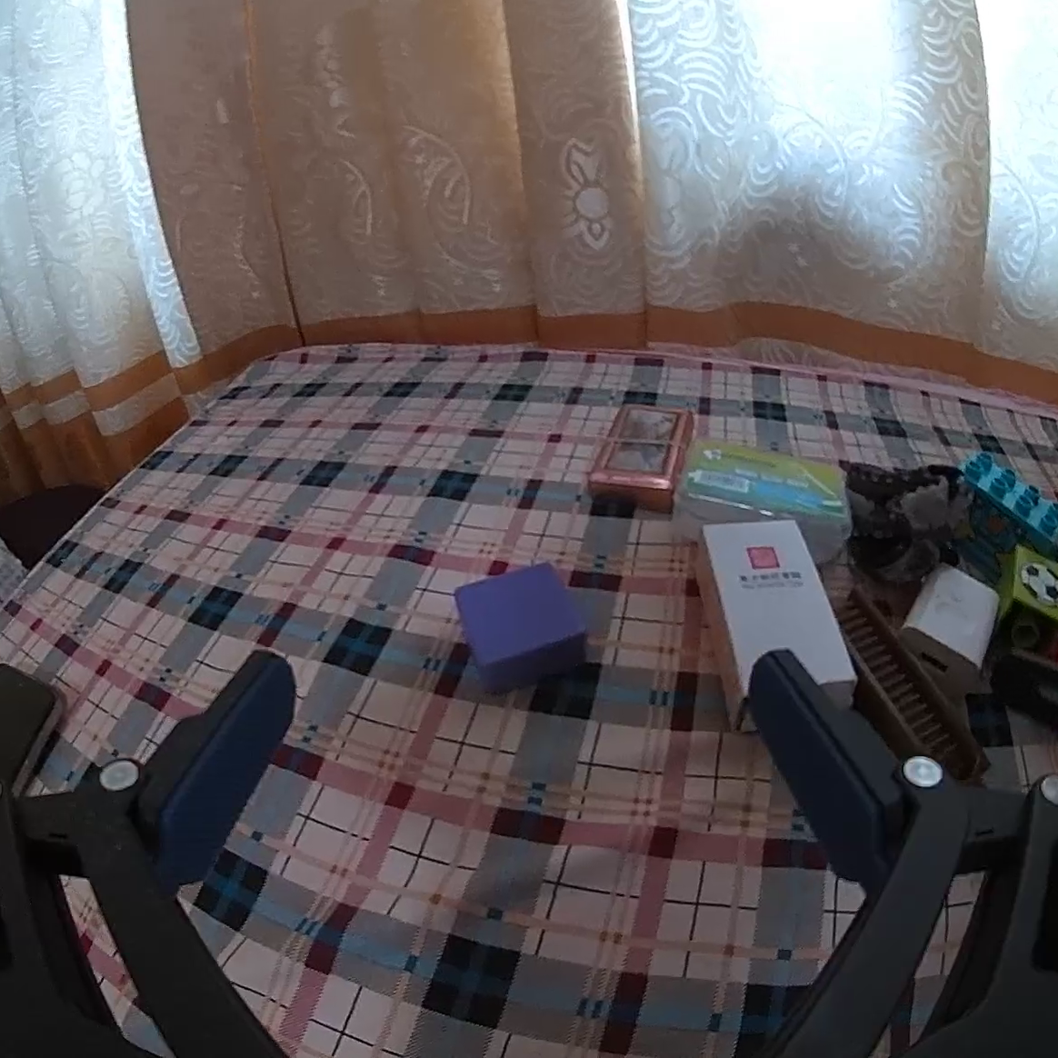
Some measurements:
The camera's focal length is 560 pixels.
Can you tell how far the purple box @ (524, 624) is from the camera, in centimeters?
18.8 cm
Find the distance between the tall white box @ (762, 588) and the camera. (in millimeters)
178 mm
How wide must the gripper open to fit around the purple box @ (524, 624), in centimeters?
4.0 cm
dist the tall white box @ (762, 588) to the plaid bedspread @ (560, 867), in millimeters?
113 mm
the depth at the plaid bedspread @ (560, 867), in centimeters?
13.4 cm
